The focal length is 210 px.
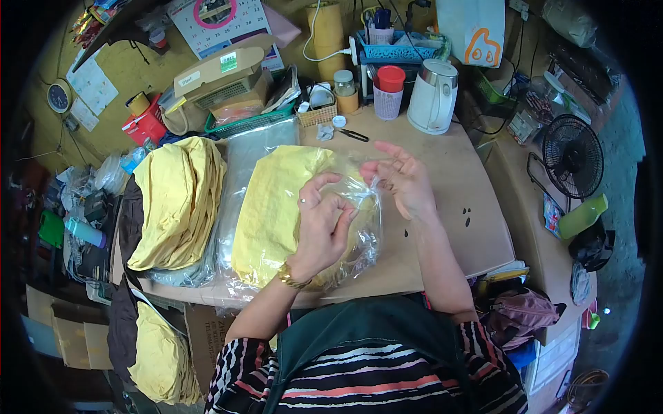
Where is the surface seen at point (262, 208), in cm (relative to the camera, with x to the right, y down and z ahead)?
(-15.8, -0.4, 49.5)

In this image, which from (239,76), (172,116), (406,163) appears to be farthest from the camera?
(172,116)

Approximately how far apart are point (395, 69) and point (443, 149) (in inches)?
10.74

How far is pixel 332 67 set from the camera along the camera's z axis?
23.58 inches

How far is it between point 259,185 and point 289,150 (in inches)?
4.98

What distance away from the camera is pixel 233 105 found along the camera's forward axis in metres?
0.581

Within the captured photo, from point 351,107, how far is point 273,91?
0.975 ft

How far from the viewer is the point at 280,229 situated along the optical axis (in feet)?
1.601

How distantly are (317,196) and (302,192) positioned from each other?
0.081 ft

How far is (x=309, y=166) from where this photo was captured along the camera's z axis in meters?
0.516

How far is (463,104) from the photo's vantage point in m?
0.718

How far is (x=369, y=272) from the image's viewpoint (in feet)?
1.429

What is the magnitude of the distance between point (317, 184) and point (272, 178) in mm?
292

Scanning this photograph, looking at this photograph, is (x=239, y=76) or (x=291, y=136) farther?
(x=291, y=136)

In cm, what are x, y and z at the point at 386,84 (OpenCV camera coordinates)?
(16.2, -35.5, 50.6)

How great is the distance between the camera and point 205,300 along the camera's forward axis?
465 millimetres

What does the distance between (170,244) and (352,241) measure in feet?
1.367

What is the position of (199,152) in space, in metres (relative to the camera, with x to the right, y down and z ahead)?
(-0.361, -0.163, 0.499)

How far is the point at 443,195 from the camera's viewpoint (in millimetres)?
495

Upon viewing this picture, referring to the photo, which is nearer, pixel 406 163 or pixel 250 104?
pixel 406 163

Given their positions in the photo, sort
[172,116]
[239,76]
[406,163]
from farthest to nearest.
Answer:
1. [172,116]
2. [239,76]
3. [406,163]

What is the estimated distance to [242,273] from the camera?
0.431 m
